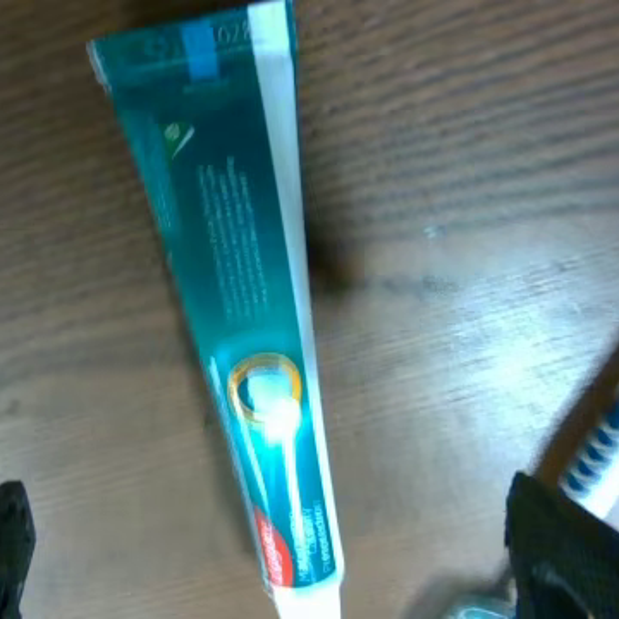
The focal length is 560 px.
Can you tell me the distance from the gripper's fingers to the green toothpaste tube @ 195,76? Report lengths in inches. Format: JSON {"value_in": 2.9}
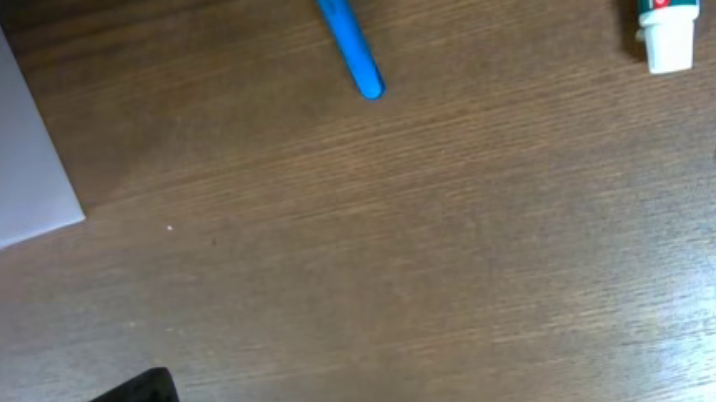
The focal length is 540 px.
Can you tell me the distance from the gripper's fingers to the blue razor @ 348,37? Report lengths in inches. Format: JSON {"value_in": 6.8}
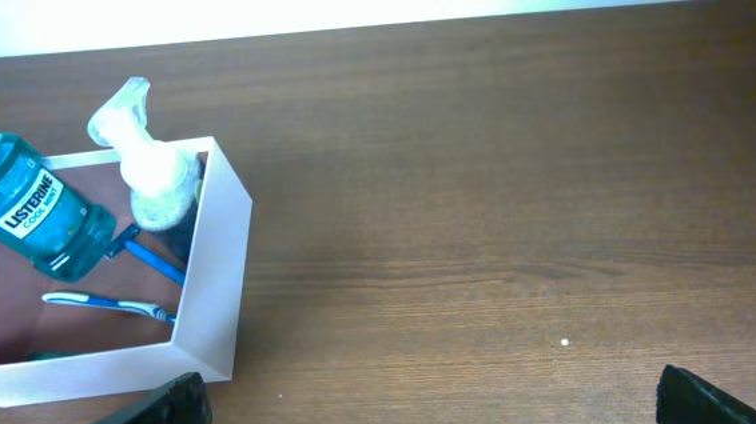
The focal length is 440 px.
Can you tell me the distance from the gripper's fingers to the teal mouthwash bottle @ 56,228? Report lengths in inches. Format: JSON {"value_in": 17.0}
